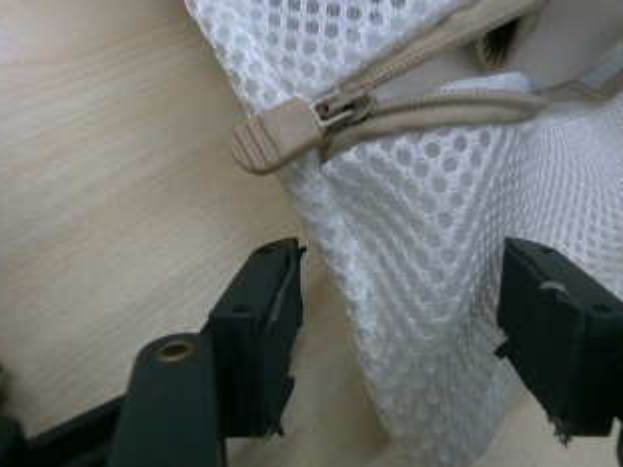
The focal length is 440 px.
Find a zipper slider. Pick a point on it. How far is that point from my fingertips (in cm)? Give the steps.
Where the fingertips would meet: pixel (405, 269), depth ~ 11.4 cm
Zipper slider: pixel (287, 131), depth ~ 8.6 cm
Ahead = object depth - fingertip depth = 8.6 - 11.4 = -2.8 cm
Right of the fingertips ~ -2.6 cm
Down from the fingertips ~ -2.9 cm
Distance = sqrt(ahead**2 + right**2 + down**2) = sqrt((-2.8)**2 + (-2.6)**2 + (-2.9)**2) = 4.8 cm
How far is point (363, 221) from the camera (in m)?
0.093
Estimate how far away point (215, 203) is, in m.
0.128
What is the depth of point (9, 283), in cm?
10.7
